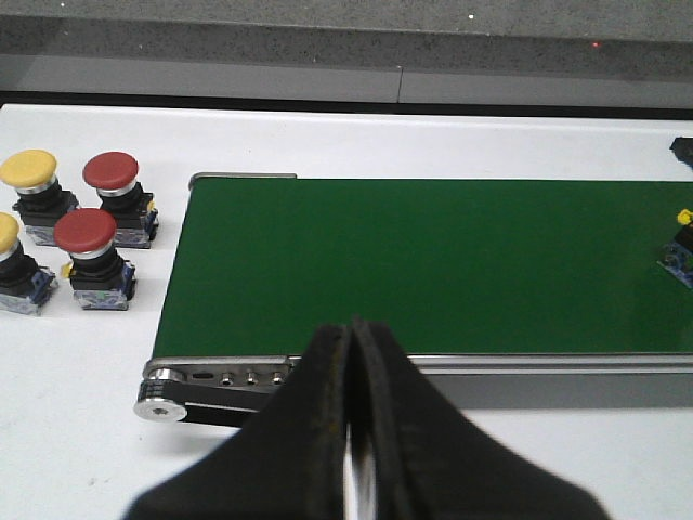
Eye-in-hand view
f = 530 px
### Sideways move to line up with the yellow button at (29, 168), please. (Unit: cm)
22.3 cm left

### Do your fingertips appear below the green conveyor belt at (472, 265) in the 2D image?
yes

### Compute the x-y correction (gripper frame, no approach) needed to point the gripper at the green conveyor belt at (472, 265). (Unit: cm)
8.7 cm right / 7.0 cm down

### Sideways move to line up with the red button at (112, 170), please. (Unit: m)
0.166 m left

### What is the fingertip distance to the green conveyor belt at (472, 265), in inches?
10.0 in

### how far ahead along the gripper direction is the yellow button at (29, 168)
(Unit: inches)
11.2 in

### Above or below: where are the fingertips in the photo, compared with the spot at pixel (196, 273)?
below

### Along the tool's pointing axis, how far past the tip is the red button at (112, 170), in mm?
286 mm

